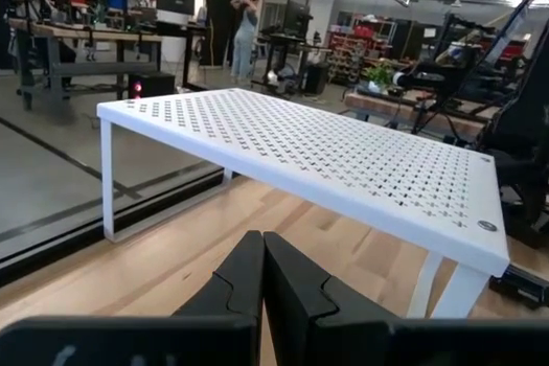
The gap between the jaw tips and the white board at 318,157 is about 161 mm.
